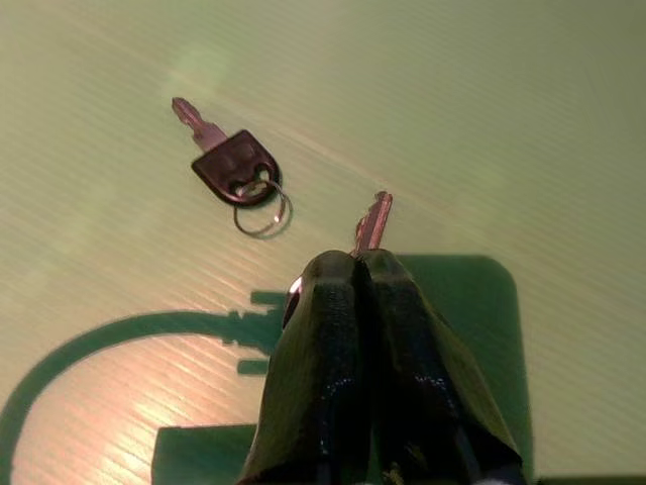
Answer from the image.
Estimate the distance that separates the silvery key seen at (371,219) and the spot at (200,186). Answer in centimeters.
About 5.0 centimeters
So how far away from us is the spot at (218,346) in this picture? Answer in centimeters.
About 10.5 centimeters
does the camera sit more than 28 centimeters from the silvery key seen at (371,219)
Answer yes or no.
No
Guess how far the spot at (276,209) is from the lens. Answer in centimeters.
About 11.7 centimeters
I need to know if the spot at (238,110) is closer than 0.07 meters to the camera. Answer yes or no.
No
